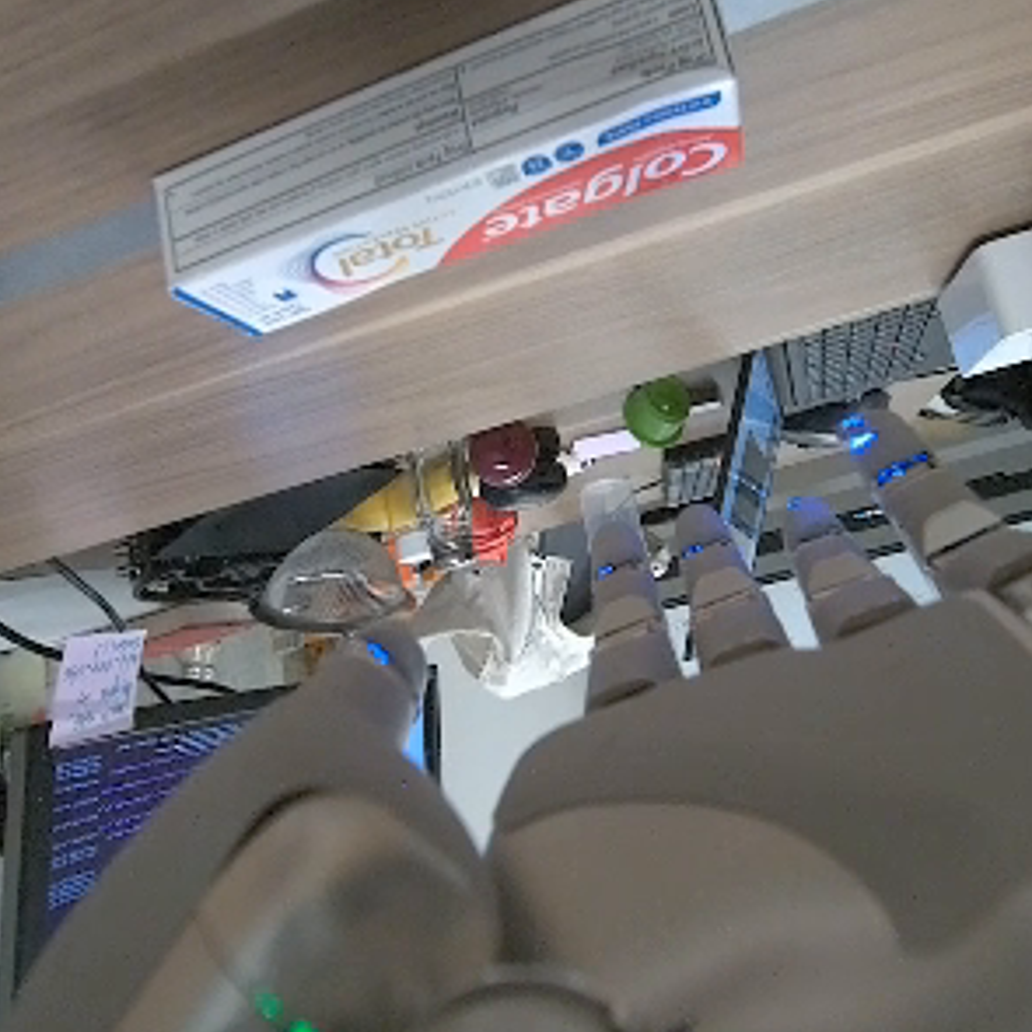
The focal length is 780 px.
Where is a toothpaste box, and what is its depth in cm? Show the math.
Pixel: (571, 117)
Edge pixels: (166, 255), (726, 55)
Apparent size = sqrt((726 - 166)**2 + (255 - 55)**2) = 595 px
Real size ~ 13.9 cm
Distance from the camera = focal length * real size / apparent size = 780 * 13.9 / 595 = 18.2 cm
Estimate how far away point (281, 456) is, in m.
0.423
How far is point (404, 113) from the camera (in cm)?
17.9
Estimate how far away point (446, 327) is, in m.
0.318
